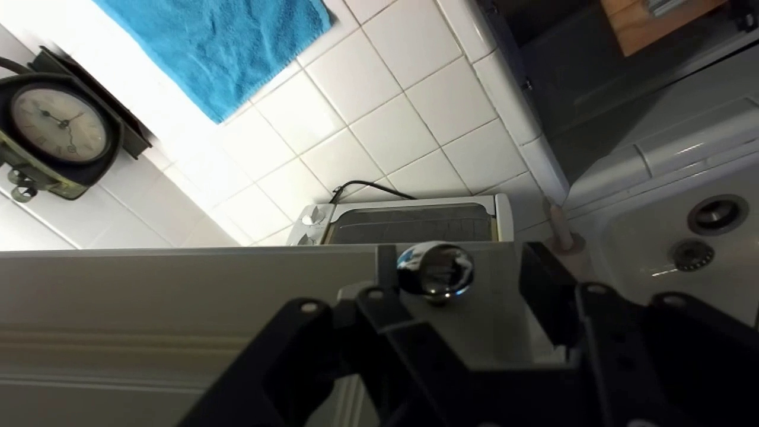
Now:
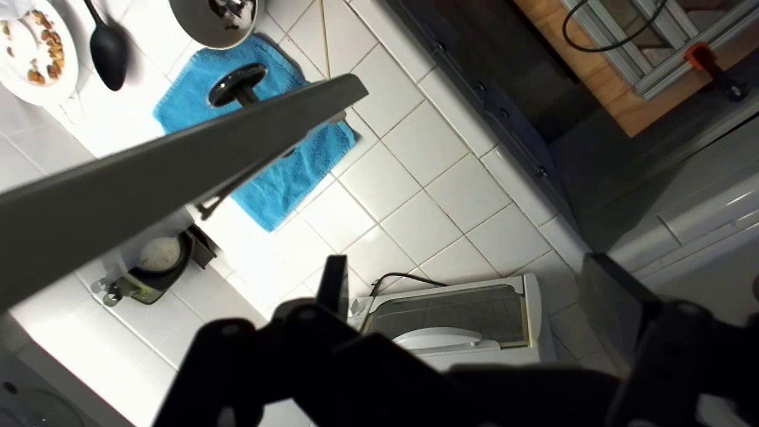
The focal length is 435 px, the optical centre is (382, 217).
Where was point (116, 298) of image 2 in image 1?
[29, 192]
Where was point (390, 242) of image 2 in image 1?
[358, 147]
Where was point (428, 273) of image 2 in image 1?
[395, 184]
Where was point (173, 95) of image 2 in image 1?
out of view
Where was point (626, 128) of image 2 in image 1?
[624, 45]
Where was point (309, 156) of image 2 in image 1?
[271, 36]
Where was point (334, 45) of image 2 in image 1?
out of view
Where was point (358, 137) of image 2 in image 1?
[334, 20]
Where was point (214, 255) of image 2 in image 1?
[149, 144]
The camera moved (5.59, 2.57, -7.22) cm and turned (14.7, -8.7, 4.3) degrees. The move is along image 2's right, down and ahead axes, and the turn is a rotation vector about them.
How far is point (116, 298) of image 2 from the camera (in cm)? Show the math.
In image 1: (29, 192)
Lens distortion: small
Corrected for the turn = (29, 192) rotated by (-14.7, 8.7, -4.3) degrees = (124, 324)
Disparity in y = 324 - 298 = 26 px
Pixels from centre = 324 - 217 = 107 px
Depth = (focal length * move down - pixels from centre * move ahead) / disparity = (435 * 2.57 - 107 * (-7.22)) / 26 = (1117.95 - (-772.54)) / 26 = 1890.49 / 26 = 72.7 cm
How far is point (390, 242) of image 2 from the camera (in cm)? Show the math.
In image 1: (358, 147)
Lens distortion: small
Corrected for the turn = (358, 147) rotated by (-14.7, 8.7, -4.3) degrees = (423, 259)
Disparity in x = 423 - 390 = 33 px
Pixels from centre = 423 - 382 = 41 px
Depth = (focal length * move right - pixels from centre * move ahead) / disparity = (435 * 5.59 - 41 * (-7.22)) / 33 = (2431.65 - (-296.02)) / 33 = 2727.67 / 33 = 82.7 cm
